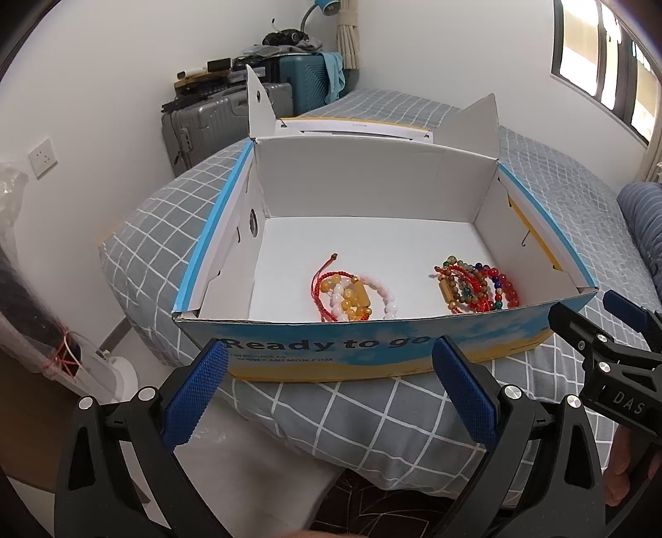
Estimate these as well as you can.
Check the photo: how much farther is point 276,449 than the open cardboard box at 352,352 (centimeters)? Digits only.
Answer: 44.4
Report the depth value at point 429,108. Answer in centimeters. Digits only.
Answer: 90.3
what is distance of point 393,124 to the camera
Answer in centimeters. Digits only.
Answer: 47.5
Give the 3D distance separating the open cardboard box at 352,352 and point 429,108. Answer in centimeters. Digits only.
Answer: 116.9
